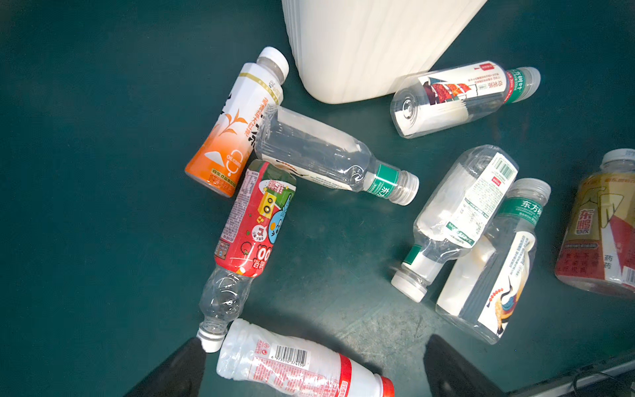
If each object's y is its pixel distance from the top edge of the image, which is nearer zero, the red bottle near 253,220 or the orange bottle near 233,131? the orange bottle
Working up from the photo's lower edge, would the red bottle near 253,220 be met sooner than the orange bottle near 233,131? yes
